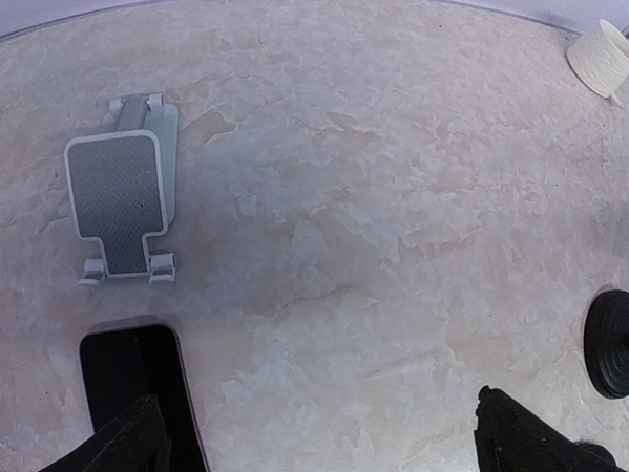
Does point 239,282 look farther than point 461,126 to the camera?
No

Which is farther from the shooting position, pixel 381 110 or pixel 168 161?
pixel 381 110

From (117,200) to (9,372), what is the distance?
0.158 m

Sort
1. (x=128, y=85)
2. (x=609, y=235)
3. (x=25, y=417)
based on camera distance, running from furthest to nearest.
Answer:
(x=609, y=235) → (x=128, y=85) → (x=25, y=417)

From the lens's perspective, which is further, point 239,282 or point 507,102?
point 507,102

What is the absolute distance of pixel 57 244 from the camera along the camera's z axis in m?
0.233

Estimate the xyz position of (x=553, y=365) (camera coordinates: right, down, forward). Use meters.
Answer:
(0.209, 0.113, 0.263)

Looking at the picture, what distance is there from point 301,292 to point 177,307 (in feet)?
0.281

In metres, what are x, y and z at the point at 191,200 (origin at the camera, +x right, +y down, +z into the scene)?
(-0.090, -0.026, 0.263)

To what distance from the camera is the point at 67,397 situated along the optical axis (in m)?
0.199

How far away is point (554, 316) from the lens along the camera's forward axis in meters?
0.279

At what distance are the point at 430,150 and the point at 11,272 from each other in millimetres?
365

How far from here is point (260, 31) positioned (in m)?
0.334

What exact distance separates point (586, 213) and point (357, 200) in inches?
10.49

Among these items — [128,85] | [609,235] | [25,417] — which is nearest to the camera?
[25,417]

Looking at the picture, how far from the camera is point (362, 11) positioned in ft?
1.222

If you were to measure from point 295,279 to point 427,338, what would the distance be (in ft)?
0.347

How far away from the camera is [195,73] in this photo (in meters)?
0.303

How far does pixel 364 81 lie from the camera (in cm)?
33.0

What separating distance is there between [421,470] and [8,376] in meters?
0.308

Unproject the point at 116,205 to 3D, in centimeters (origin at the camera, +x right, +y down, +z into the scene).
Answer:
(-12.5, -1.9, 21.1)

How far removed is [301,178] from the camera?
0.283 metres

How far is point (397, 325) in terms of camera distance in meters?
0.256
